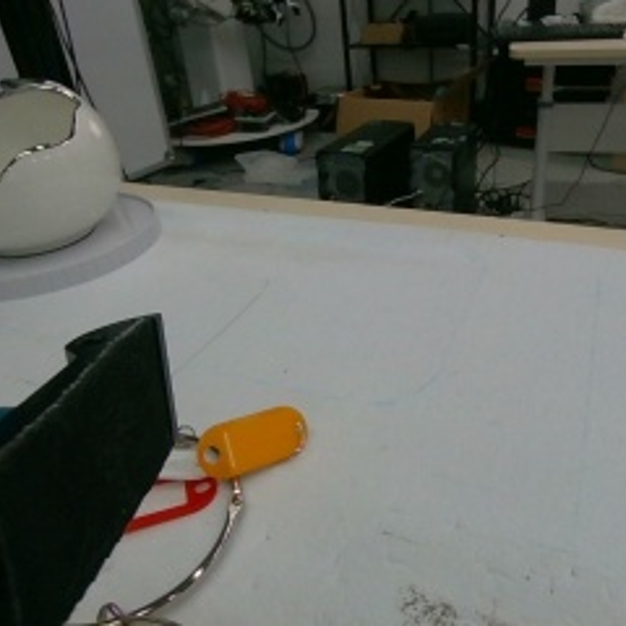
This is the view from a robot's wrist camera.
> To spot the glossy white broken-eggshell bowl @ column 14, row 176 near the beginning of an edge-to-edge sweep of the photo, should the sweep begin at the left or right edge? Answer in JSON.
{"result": "left"}
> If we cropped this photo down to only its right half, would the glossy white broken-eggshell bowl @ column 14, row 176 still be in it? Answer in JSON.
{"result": "no"}
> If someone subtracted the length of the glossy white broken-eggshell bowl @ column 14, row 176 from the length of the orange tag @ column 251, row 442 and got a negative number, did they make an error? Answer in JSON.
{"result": "no"}
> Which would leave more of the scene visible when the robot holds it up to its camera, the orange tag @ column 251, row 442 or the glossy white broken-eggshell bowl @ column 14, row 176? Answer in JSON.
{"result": "the orange tag"}
